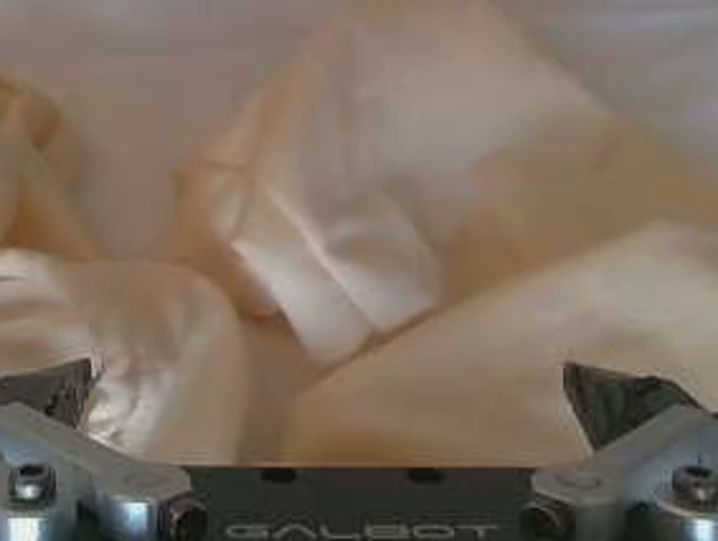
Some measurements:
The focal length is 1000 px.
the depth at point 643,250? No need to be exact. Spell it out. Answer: Twenty-seven centimetres
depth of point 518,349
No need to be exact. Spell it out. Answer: Twenty-six centimetres
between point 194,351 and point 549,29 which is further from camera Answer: Point 549,29
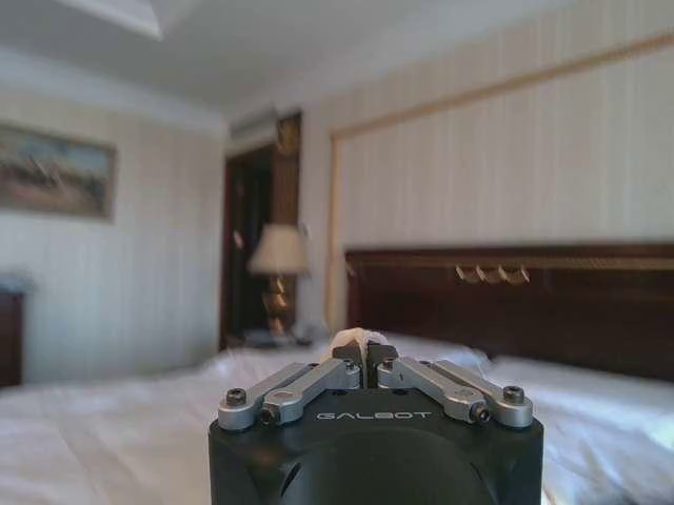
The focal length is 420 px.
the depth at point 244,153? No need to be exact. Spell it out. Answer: Three hundred seventy-three centimetres
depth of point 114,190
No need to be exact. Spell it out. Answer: Three hundred thirty-five centimetres
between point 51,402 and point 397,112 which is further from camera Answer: Point 397,112
